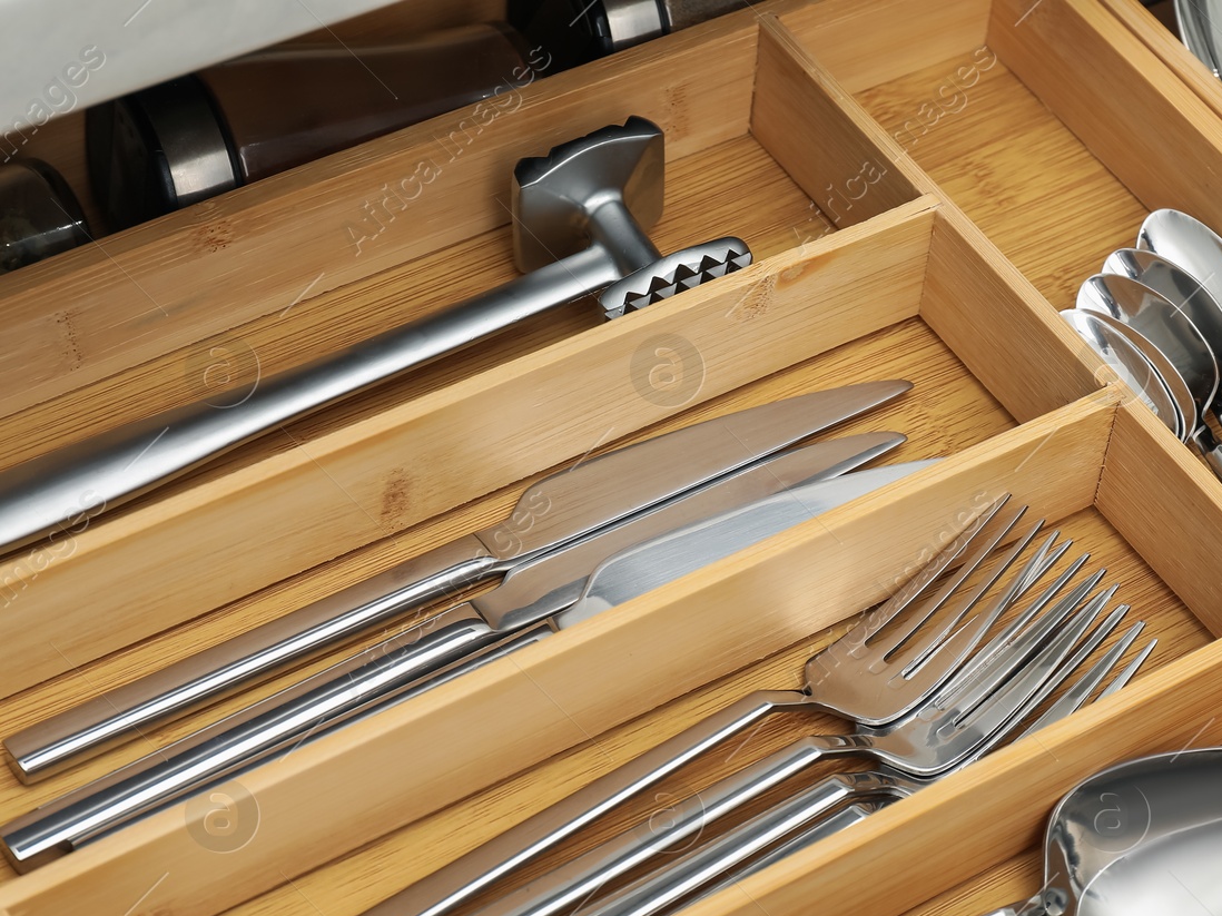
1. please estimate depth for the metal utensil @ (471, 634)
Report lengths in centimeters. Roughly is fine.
52 cm
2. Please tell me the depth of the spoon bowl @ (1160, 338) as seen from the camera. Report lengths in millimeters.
592 mm
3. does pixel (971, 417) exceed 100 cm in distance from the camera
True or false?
false
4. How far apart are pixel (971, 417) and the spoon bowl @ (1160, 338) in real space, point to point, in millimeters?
51 mm
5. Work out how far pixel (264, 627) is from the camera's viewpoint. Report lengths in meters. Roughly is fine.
0.52 m
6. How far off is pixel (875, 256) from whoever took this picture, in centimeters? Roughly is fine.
57 cm
